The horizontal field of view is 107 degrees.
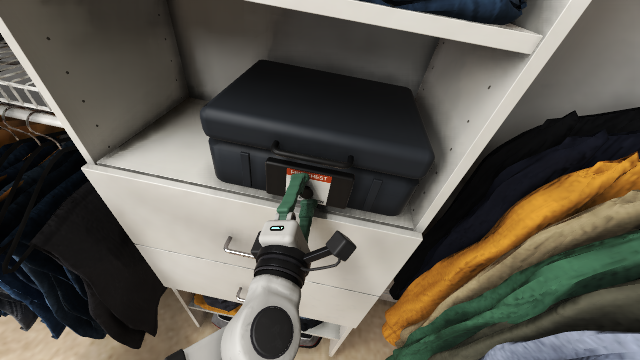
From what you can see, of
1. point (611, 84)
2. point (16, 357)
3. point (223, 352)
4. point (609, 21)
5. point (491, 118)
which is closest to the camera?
point (223, 352)

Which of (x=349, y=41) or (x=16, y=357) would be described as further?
(x=16, y=357)

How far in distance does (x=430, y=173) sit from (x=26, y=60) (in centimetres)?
63.0

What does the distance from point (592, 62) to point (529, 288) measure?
505 mm

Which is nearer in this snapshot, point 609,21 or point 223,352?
point 223,352

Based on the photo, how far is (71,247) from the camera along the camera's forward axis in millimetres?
513

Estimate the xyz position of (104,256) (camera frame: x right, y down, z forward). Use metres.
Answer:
(-0.535, 0.190, 0.591)

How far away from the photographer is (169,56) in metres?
0.586

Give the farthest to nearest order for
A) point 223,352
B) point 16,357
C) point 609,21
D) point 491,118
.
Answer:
1. point 16,357
2. point 609,21
3. point 491,118
4. point 223,352

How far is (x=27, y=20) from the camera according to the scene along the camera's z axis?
321 millimetres

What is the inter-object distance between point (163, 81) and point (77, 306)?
692mm

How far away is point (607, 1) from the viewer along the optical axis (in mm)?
438

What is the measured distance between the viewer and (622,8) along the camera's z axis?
44.1 cm

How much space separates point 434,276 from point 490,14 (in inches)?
23.96

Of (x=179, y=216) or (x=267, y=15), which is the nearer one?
(x=179, y=216)

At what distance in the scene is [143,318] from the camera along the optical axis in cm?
80.5

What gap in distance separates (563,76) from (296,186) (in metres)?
0.642

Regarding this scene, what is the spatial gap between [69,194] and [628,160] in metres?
1.052

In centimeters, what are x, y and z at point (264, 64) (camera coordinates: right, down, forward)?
(-12.5, -26.0, 53.6)

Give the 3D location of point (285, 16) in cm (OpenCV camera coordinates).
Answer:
(-7.7, -36.4, 53.0)

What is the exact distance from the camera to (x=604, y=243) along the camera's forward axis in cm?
30.5

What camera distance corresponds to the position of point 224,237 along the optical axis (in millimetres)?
527

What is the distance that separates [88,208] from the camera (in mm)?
563
